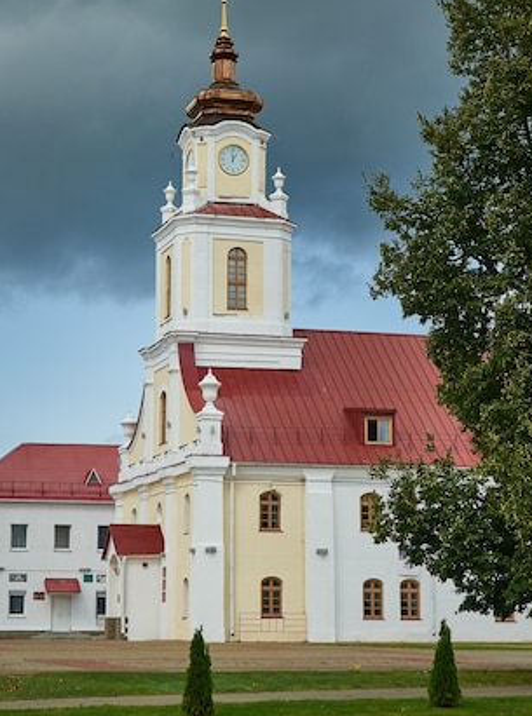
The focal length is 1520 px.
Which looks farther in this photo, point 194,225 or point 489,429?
point 194,225

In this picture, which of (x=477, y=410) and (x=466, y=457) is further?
(x=466, y=457)

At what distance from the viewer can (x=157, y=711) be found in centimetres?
2352

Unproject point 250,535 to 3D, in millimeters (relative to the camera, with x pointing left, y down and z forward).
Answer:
(653, 7390, 63347)

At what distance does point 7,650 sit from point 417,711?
87.9 ft

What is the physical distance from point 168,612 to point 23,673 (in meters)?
31.7

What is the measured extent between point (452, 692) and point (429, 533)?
11.5 m

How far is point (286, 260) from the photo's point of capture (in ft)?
230

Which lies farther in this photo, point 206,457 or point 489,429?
point 206,457

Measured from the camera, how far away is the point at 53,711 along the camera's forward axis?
76.3 feet

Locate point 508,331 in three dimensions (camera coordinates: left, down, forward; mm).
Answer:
(-5290, -572, 33359)

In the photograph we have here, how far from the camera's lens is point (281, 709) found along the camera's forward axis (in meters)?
23.9

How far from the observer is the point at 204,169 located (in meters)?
70.9

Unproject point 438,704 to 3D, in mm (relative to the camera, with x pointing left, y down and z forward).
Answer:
(-2749, 5528, 24374)

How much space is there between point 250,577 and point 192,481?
461 cm

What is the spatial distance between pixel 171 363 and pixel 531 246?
119 feet

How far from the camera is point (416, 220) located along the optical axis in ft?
118

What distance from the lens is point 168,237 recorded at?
71.0 metres

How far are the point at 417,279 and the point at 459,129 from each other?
12.0 feet

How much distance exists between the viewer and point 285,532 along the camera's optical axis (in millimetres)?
63907

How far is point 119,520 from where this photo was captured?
7507 centimetres
